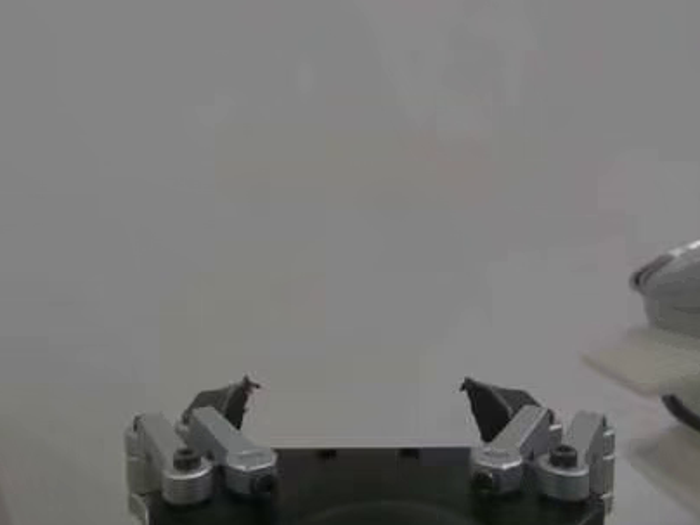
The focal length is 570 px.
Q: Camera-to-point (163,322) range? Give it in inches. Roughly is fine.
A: 24 in
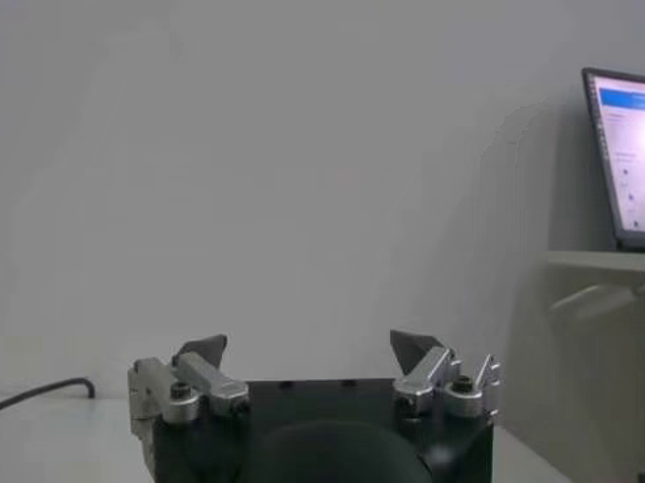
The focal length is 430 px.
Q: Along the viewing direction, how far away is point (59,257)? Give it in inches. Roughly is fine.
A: 21 in
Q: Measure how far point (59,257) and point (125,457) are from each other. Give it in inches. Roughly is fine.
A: 11 in
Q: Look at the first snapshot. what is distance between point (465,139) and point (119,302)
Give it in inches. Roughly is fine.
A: 16 in
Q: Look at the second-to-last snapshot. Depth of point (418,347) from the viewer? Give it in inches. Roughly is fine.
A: 24 in
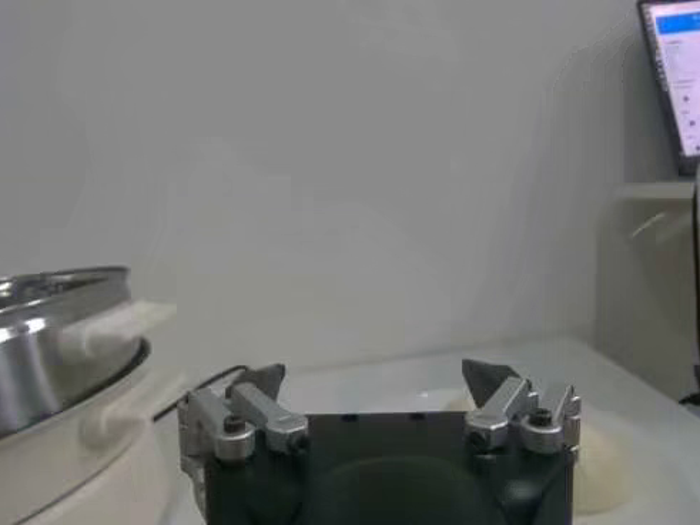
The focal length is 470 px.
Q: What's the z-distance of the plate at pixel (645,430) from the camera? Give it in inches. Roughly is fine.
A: 18 in
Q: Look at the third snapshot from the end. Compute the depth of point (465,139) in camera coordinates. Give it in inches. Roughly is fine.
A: 23 in
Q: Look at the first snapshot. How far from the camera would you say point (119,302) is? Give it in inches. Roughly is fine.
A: 24 in
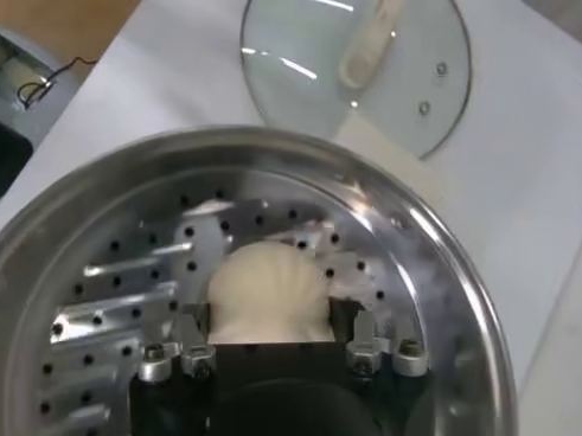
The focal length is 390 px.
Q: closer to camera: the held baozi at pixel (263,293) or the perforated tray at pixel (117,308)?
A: the held baozi
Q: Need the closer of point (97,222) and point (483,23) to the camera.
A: point (97,222)
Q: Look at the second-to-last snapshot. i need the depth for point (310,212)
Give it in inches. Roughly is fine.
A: 29 in
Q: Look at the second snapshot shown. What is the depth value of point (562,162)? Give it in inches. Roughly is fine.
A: 28 in
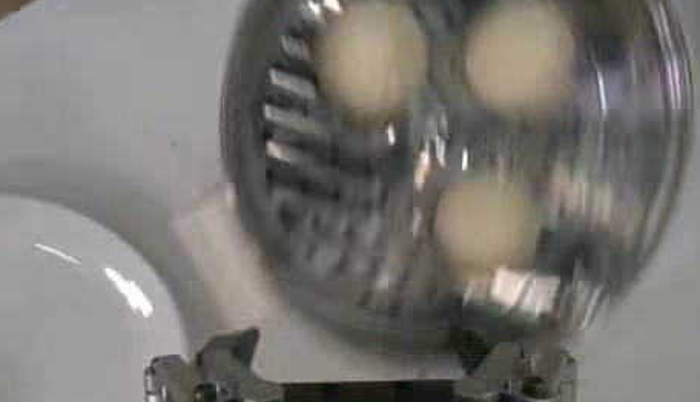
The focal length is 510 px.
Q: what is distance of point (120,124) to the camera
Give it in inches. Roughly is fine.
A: 18 in
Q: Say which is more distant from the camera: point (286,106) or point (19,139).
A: point (19,139)
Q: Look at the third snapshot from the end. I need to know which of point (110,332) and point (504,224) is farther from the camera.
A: point (504,224)
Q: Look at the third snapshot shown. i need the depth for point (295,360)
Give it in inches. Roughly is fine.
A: 30 in
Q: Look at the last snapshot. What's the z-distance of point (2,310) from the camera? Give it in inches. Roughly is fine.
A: 18 in
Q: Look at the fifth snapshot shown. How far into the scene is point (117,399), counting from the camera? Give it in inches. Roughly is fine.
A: 19 in
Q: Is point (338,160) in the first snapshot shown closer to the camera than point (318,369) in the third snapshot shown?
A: yes
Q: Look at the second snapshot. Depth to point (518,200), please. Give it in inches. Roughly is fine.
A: 28 in
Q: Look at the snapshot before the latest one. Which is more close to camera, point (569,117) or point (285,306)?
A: point (285,306)
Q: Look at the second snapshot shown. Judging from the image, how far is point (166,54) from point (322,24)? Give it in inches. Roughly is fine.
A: 9 in
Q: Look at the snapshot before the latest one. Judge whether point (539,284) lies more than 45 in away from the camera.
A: no
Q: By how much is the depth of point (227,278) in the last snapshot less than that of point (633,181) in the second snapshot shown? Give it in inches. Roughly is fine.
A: 6 in
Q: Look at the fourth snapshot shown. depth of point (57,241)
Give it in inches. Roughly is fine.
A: 9 in
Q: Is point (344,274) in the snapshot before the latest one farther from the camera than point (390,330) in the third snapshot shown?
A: no
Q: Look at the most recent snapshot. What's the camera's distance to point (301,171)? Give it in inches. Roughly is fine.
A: 14 in
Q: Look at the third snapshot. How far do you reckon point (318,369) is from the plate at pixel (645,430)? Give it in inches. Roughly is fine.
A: 18 in
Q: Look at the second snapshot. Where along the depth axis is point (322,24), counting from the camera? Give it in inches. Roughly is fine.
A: 24 in
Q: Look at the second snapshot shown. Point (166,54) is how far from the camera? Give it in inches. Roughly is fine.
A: 22 in
